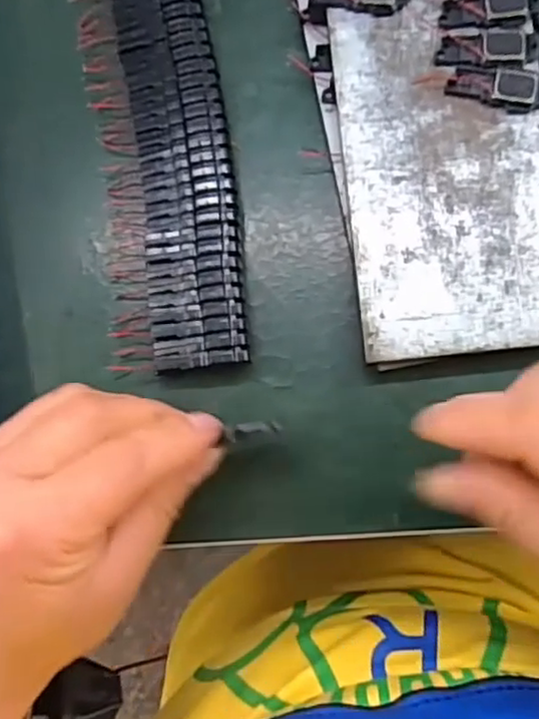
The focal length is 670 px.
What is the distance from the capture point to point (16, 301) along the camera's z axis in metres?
0.29

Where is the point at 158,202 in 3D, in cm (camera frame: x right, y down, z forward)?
(-4.6, -6.5, 27.8)

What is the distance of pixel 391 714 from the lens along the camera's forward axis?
24.7cm

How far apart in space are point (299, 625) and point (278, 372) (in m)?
0.13

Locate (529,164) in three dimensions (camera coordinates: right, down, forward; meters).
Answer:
(0.101, -0.075, 0.260)

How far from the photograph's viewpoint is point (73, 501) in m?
0.20

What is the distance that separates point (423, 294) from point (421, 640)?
151 millimetres

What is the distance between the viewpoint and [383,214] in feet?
0.86

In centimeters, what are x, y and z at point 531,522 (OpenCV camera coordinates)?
(7.7, 4.8, 19.7)

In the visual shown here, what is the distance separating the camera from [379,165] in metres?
0.27

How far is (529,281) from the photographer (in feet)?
0.84

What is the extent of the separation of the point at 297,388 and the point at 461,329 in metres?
0.07

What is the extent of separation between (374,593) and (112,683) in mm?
136

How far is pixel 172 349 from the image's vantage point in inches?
10.51

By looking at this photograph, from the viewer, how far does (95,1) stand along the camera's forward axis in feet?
0.98

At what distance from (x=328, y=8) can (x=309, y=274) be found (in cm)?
10.8

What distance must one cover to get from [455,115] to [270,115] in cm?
7.7

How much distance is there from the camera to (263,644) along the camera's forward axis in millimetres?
317
